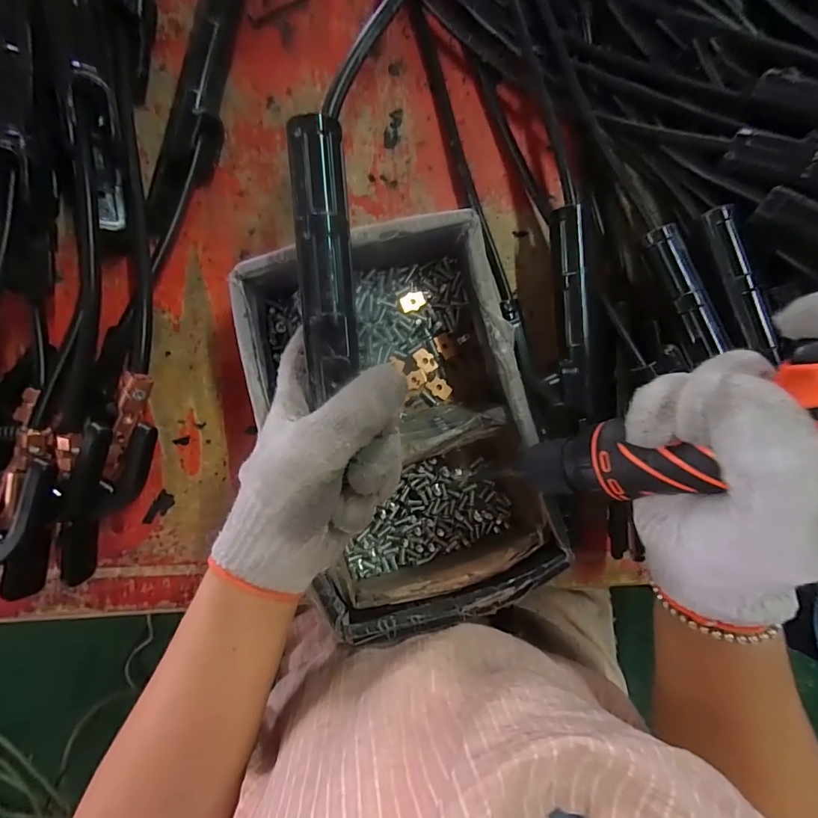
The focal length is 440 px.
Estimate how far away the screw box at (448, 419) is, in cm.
31.2
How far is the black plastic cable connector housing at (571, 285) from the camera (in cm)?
33.1
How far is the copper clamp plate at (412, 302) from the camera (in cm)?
33.7
